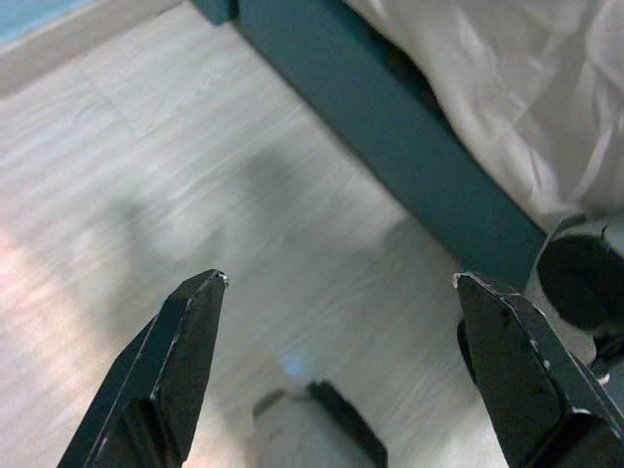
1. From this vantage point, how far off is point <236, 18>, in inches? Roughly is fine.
Approximately 29in.
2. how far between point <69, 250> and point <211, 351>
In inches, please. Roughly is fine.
They're about 22in apart.
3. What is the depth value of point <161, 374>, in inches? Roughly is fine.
Somewhere near 3in.
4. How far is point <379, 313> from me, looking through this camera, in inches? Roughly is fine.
Looks like 24in.
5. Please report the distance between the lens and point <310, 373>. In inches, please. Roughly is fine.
Roughly 22in from the viewpoint.
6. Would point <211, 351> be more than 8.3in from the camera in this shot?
No
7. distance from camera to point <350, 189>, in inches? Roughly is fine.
26in from the camera.
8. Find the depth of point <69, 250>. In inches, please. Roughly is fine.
Around 22in.
